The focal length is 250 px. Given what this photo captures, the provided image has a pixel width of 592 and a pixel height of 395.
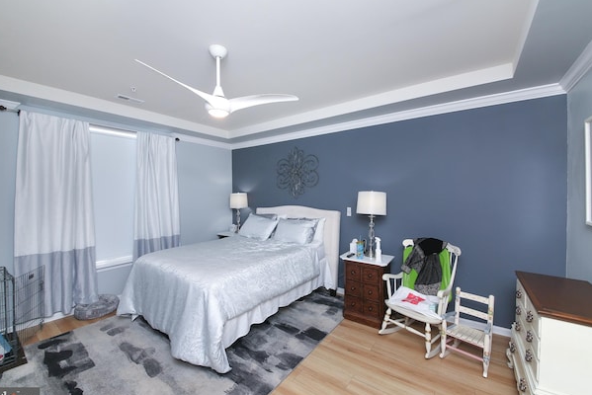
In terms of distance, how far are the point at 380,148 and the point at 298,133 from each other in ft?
4.50

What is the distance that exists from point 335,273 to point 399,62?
267 centimetres

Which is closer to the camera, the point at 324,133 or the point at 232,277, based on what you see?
the point at 232,277

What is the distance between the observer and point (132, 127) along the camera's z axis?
3641 millimetres

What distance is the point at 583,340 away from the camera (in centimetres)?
132

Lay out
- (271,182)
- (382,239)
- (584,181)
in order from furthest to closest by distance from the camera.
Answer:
(271,182), (382,239), (584,181)

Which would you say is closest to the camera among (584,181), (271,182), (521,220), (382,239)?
(584,181)

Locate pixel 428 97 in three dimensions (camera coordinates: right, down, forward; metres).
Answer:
(1.38, -1.05, 2.66)

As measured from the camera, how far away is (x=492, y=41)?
195 cm

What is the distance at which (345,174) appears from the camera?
3633 millimetres

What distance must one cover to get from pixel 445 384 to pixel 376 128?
109 inches

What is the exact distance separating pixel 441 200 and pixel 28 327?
4.79 metres

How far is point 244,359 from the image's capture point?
218 cm

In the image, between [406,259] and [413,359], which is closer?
[413,359]

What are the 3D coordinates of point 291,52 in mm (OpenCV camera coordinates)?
(-45, -1205, 2080)

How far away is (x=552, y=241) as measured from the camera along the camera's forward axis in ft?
7.82

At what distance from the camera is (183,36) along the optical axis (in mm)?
1823

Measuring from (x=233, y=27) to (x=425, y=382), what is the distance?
119 inches

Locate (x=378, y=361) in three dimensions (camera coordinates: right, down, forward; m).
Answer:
(0.72, 1.44, 2.20)

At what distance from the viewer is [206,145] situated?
15.2ft

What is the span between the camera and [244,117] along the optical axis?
3.77 meters

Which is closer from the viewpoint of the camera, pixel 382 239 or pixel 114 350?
pixel 114 350

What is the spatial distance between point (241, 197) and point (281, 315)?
7.59 feet
